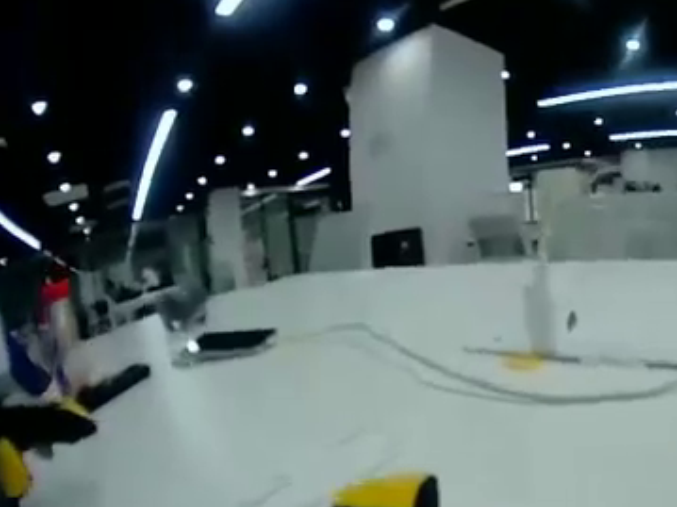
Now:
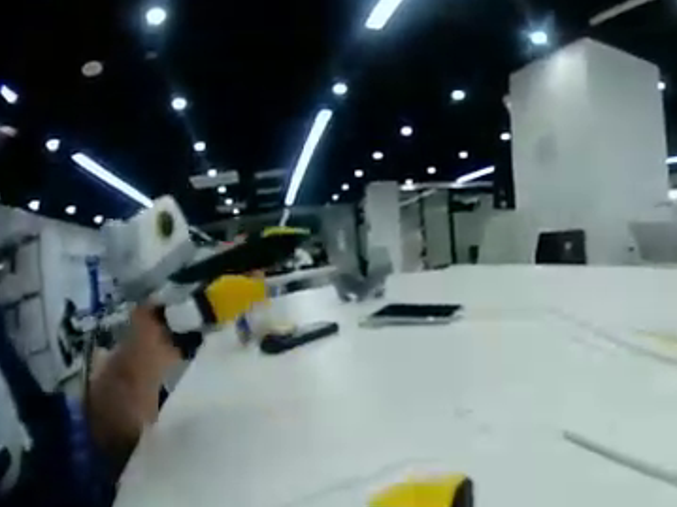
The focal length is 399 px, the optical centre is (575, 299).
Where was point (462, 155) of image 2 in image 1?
[303, 156]
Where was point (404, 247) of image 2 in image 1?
[246, 260]
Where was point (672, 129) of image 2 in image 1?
[513, 119]
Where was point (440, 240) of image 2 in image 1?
[282, 249]
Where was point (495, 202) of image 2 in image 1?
[331, 205]
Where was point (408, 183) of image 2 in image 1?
[250, 189]
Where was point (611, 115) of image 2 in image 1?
[452, 107]
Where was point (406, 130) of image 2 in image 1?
[248, 131]
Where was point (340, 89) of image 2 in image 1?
[184, 86]
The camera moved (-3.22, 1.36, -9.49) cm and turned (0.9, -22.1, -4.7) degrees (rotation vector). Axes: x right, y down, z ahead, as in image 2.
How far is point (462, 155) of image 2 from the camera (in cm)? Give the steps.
Same point in image 1: (303, 156)
Lens distortion: too large to triangulate
Depth by eye ≈ 509.9 cm
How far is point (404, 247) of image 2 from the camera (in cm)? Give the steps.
Same point in image 1: (246, 260)
Lens distortion: too large to triangulate
Depth by eye ≈ 543.7 cm
